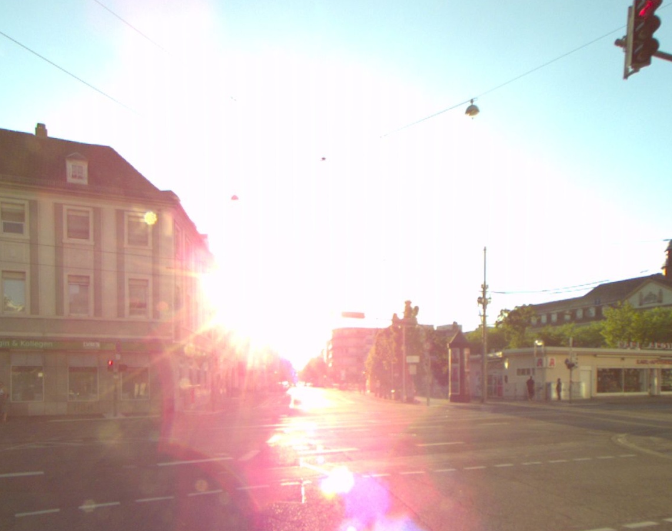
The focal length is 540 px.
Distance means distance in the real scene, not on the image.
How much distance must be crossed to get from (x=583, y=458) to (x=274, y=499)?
7.64 metres

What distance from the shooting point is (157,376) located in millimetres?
27237

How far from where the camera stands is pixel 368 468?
9.46 meters

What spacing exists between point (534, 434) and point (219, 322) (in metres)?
33.3

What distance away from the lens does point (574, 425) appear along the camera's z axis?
62.5 feet

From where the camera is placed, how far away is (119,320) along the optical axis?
88.5 feet

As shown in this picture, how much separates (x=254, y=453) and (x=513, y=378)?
118ft

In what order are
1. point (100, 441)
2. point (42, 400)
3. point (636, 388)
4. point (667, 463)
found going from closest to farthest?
point (667, 463)
point (100, 441)
point (42, 400)
point (636, 388)

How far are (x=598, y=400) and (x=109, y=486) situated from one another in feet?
128

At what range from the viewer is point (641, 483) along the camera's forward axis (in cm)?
858

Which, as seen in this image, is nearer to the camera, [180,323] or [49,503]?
[49,503]

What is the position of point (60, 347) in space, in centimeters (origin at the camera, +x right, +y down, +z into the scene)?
(-1339, 387, 2500)

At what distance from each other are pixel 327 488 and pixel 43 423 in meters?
18.6

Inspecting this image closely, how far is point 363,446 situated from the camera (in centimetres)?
1281

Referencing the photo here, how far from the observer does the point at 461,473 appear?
919 centimetres

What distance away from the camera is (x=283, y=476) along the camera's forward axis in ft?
28.8

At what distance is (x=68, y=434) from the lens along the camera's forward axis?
1565cm

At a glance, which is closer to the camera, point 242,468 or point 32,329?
point 242,468

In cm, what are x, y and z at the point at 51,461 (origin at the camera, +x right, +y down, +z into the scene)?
(-601, 404, 1032)

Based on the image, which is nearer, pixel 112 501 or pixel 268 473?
pixel 112 501

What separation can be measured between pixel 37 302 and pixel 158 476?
66.2ft

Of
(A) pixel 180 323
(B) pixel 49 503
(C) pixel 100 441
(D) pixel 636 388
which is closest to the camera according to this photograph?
(B) pixel 49 503

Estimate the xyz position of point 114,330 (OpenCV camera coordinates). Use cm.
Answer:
(-1138, 327, 2682)
